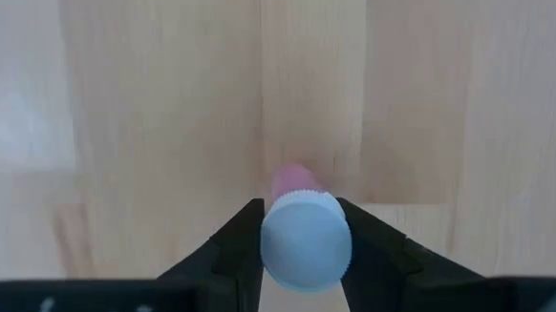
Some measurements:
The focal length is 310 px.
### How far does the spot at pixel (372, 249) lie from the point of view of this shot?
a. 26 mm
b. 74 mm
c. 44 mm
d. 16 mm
b

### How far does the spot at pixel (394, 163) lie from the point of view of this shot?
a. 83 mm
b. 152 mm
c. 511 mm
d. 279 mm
b

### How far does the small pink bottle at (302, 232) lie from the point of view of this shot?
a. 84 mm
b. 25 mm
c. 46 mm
a

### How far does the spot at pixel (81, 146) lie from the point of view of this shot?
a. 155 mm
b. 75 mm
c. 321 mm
a

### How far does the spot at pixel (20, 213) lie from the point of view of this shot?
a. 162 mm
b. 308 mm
a

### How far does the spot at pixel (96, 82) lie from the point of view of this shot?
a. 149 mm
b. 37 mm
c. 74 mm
a

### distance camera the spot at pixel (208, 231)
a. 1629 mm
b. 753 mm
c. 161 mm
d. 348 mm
c

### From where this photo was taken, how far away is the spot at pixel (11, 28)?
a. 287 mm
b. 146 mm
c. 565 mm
b

